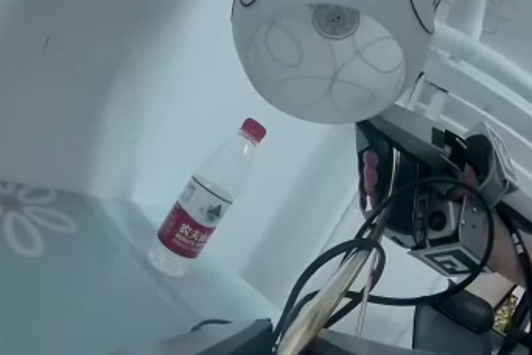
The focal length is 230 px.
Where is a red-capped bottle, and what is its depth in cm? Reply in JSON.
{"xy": [215, 186], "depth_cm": 27.4}
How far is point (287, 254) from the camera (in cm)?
132.4
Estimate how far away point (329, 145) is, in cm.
145.5
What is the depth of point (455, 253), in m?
0.191
